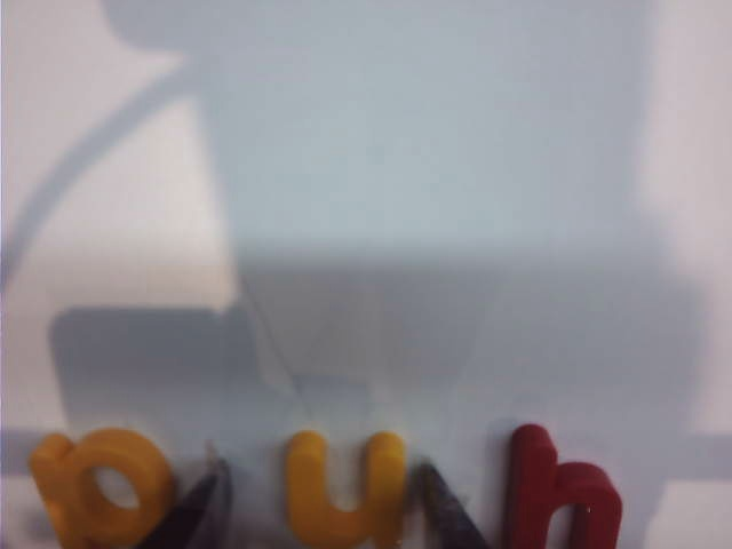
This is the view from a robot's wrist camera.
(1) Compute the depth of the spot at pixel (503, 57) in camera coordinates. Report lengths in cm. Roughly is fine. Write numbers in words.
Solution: Eight centimetres
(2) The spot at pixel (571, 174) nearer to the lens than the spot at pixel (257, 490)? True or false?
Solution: True
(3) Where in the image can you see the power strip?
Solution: Not visible
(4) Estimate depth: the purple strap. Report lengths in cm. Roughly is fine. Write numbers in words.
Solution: Not found
